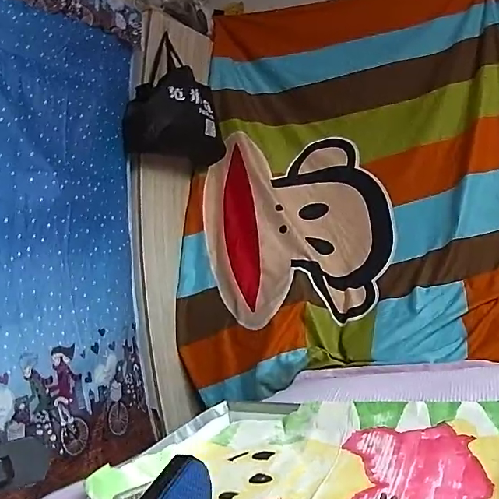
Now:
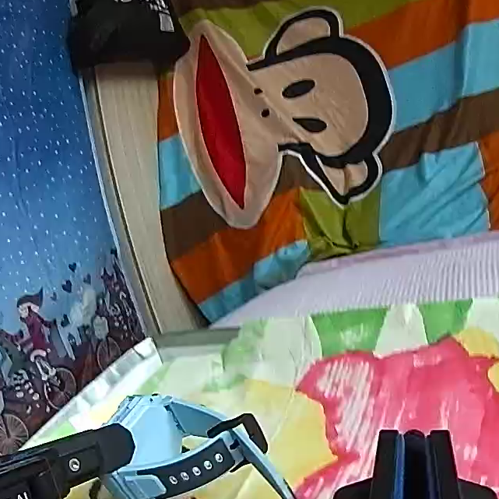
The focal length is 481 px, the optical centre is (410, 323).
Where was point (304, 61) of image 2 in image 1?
[321, 186]
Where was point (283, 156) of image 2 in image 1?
[295, 270]
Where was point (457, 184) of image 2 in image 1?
[442, 317]
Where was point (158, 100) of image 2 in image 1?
[189, 196]
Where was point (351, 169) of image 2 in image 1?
[351, 291]
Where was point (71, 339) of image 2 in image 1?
[91, 395]
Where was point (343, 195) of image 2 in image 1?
[342, 313]
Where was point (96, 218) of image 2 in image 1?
[125, 293]
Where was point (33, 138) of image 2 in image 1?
[86, 207]
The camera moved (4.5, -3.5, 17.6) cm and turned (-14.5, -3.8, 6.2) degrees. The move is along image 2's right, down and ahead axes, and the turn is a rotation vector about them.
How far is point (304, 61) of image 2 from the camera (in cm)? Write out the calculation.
In image 1: (321, 186)
Lens distortion: too large to triangulate
Depth ~ 128.3 cm
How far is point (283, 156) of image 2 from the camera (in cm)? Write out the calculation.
In image 1: (295, 270)
Lens distortion: too large to triangulate
Depth ~ 120.5 cm
